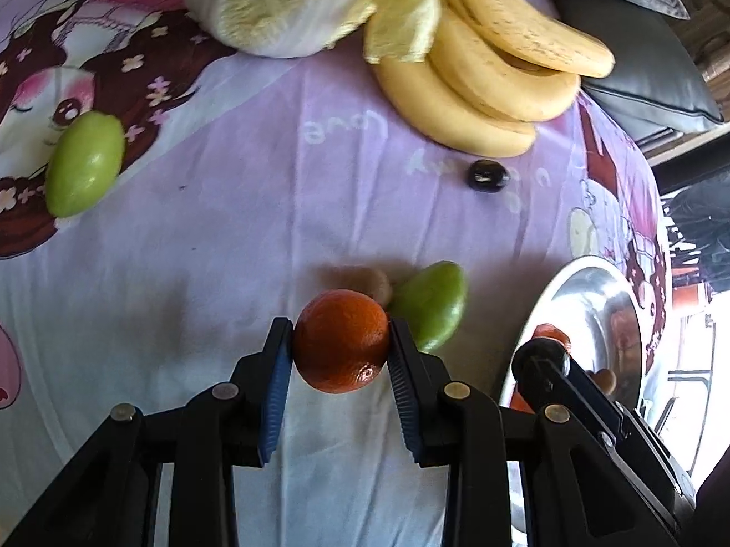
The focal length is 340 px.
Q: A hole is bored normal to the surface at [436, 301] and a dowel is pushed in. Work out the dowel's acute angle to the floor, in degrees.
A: 72
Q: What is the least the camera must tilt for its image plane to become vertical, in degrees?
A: 66
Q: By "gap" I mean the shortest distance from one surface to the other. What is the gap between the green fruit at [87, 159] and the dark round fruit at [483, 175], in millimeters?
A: 198
